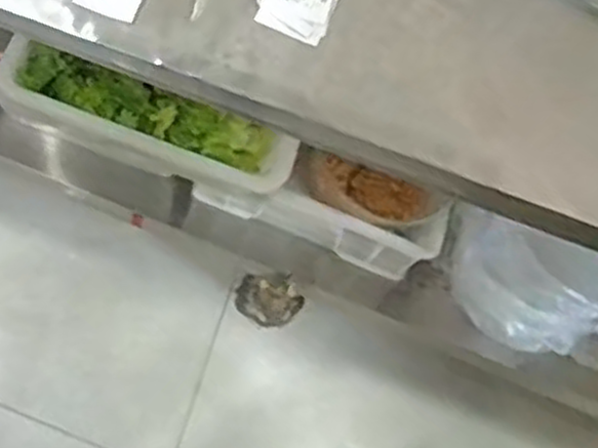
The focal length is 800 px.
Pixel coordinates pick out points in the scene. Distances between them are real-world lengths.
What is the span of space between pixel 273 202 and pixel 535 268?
339 mm

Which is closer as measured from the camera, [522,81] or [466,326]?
[522,81]

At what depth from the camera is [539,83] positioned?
2.328ft

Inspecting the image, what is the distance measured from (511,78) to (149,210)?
72.5cm

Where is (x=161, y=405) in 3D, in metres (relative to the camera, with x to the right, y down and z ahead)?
(-0.222, 0.283, 1.307)

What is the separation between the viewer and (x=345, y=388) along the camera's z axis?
1362 mm

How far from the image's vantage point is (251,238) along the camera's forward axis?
1.229m

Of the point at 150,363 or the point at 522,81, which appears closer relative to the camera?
the point at 522,81

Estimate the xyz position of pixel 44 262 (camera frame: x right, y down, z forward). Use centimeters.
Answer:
(-42.4, 6.8, 131.3)

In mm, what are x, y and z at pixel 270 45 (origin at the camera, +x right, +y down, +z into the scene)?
(-23, -146, 654)

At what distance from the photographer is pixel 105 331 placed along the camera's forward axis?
4.336 ft

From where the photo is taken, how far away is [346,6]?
0.679 metres

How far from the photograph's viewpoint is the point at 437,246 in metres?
1.157

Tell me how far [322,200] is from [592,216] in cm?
51.0

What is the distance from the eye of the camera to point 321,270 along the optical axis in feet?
3.896

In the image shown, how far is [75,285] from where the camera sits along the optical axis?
1314mm

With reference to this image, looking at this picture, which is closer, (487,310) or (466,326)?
(487,310)

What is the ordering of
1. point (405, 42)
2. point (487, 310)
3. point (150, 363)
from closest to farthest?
point (405, 42)
point (487, 310)
point (150, 363)

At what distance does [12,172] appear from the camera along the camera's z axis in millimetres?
1300

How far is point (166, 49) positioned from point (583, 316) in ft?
2.360

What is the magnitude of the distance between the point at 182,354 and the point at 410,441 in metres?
0.371

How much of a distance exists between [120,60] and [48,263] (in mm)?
761

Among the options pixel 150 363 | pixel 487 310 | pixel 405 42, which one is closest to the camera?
pixel 405 42
